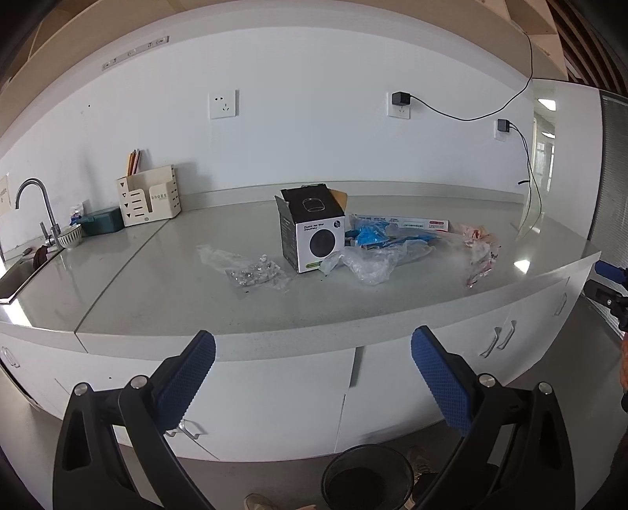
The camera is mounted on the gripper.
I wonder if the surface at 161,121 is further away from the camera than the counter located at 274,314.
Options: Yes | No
Yes
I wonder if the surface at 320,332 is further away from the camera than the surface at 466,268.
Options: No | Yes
No
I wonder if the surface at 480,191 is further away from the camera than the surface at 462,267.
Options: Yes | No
Yes
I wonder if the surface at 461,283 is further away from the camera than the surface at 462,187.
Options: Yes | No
No
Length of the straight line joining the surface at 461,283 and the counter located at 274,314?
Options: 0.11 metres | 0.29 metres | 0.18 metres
0.29 metres
